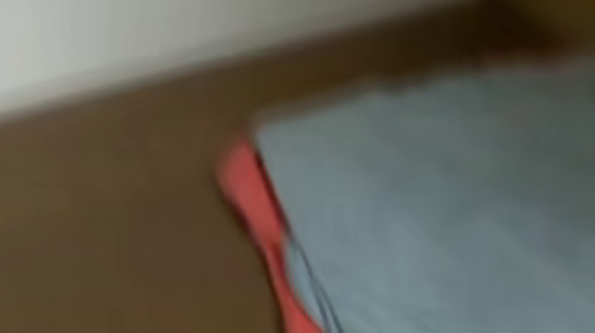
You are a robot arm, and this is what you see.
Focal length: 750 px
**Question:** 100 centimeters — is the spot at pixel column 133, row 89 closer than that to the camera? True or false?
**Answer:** true

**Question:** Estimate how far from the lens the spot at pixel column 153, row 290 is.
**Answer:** I'd estimate 51.6 centimeters.

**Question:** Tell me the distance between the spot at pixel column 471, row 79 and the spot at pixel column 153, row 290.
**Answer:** It's about 32.7 centimeters.

